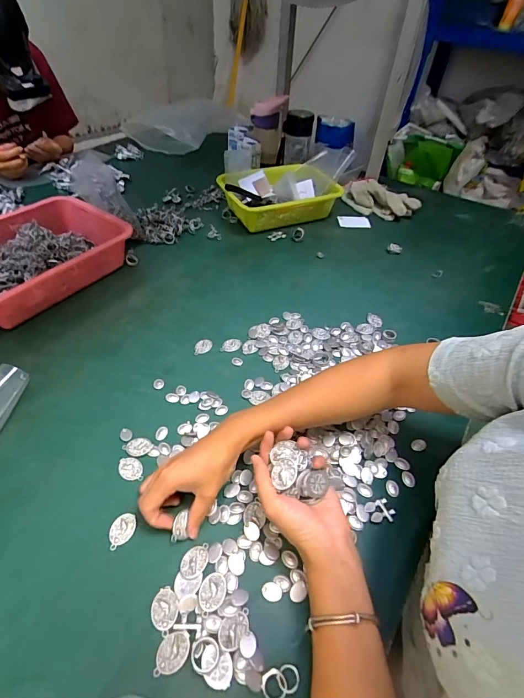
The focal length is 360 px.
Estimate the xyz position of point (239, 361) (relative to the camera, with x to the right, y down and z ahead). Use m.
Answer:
(-0.035, 0.019, 0.564)

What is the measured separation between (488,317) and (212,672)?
667 mm

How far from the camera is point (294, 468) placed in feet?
1.212

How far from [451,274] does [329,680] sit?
71.5 centimetres

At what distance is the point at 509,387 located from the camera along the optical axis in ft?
0.999

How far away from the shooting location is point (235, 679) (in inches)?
12.32

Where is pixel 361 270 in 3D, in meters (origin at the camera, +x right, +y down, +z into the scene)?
(0.210, -0.164, 0.767)

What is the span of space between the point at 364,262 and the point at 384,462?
1.536ft

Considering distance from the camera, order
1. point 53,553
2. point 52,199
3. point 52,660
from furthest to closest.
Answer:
point 52,199 → point 53,553 → point 52,660

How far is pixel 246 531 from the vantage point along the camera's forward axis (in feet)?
1.298

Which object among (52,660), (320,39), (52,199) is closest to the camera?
(52,660)

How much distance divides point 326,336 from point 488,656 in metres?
0.449

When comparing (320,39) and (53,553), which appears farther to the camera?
(320,39)

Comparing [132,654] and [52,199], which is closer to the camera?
[132,654]

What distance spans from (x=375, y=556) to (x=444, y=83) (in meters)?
2.167

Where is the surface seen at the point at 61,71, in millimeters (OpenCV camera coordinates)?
(-1044, -1444, 1897)

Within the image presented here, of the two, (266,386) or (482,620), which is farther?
(266,386)

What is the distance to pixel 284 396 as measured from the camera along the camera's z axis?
41.6 cm

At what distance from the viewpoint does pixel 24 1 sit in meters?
1.607

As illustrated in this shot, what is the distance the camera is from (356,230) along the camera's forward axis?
880 mm

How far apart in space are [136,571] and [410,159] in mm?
1925

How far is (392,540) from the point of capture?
0.401m

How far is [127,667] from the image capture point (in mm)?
318
